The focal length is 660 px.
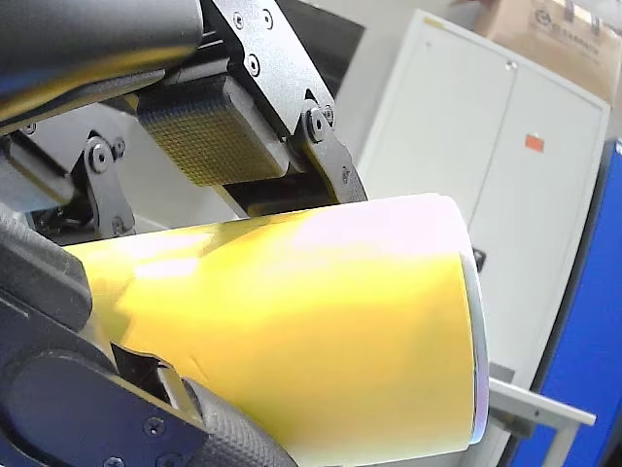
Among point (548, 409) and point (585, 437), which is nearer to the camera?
point (548, 409)

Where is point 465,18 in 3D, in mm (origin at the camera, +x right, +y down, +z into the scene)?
(814, -1018, 2423)

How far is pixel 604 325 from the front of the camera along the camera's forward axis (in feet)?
7.259

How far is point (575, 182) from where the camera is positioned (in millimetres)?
2262

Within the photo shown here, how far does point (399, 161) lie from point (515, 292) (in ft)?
2.073

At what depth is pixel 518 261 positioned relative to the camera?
224.4 cm

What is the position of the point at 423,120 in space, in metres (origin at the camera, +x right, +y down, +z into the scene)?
(0.567, -0.532, 2.303)

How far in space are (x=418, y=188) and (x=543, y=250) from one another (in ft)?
1.756

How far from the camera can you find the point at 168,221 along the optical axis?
96.72 inches

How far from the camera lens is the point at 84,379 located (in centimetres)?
13.4

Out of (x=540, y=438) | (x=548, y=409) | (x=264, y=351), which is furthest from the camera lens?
(x=540, y=438)

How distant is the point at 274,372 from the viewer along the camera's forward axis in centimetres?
17.4

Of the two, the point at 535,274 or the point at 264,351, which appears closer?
the point at 264,351

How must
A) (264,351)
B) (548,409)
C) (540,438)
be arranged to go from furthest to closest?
(540,438), (548,409), (264,351)

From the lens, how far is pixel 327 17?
7.908 feet

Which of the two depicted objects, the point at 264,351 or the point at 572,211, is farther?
the point at 572,211

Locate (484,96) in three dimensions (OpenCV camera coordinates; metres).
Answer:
(0.823, -0.643, 2.309)

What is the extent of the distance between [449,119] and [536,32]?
618mm

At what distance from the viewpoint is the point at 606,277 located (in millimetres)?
2220

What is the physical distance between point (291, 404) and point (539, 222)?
2317 millimetres

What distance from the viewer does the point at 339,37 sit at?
240.6 cm

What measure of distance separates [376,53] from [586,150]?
925 millimetres

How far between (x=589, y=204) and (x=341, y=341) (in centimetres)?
244.9
